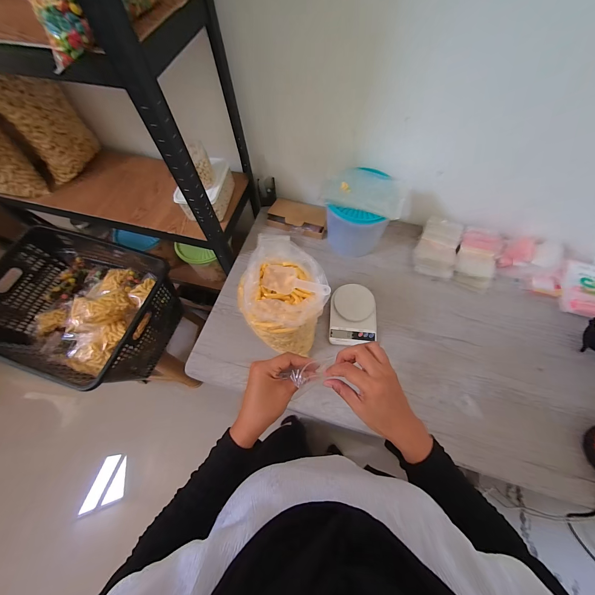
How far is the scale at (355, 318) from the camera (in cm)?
76.0
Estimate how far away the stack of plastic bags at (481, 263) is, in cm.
80.0
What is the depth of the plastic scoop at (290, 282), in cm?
56.0
